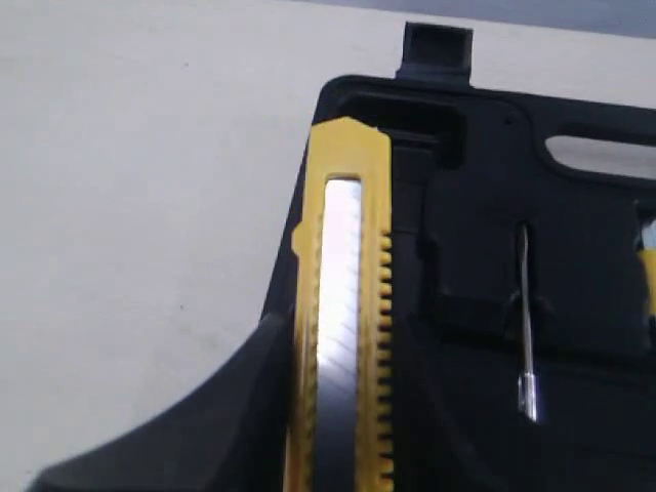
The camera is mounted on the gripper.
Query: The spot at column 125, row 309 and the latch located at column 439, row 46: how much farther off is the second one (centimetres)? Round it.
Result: 3 centimeters.
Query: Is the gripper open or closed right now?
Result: It seems to be closed around the yellow object, though its blurry dark fingers are hard to make out.
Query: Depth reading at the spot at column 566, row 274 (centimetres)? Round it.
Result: 17 centimeters.
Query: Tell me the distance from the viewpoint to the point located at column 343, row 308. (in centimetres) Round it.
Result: 11 centimeters.
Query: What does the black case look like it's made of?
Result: Molded plastic
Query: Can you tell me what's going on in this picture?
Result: A yellow tool with ridged edges and a shiny strip down its middle is held up close to the camera, above a black molded tool case on a pale surface.
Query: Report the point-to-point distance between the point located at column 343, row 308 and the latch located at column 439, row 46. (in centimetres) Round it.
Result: 16 centimeters.
